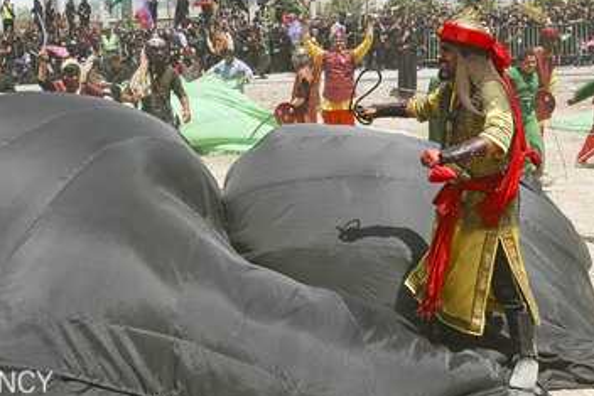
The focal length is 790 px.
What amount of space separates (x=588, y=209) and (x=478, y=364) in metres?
5.32

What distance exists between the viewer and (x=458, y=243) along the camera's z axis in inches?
159

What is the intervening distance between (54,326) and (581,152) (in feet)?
31.4

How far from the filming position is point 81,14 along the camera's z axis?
2452 centimetres

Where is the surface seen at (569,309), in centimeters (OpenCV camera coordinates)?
(151, 62, 464)

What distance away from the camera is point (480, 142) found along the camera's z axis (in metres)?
3.72

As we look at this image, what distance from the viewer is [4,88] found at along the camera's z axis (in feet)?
34.1

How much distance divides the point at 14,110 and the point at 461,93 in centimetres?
253

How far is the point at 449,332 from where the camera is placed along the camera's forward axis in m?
4.27

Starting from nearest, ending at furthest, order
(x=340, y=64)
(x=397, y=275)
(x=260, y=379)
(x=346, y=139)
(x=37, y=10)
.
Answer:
(x=260, y=379) → (x=397, y=275) → (x=346, y=139) → (x=340, y=64) → (x=37, y=10)

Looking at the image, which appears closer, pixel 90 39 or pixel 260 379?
pixel 260 379

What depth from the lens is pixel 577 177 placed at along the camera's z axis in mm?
10431

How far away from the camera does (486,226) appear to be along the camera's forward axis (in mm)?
3980

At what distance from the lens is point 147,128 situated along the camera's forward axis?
15.4 ft

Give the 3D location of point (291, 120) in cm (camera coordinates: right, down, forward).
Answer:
(-8, -97, 992)

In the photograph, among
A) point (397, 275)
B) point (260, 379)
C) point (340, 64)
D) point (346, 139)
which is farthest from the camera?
point (340, 64)

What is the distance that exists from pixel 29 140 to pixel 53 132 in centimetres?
15

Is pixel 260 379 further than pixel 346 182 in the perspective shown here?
No

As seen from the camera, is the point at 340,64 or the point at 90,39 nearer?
the point at 340,64

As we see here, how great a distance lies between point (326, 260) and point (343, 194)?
1.62 feet

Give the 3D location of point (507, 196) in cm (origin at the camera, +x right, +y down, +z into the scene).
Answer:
(99, -1, 389)

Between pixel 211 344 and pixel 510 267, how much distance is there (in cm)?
154

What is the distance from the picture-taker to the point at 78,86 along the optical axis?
8.81 m
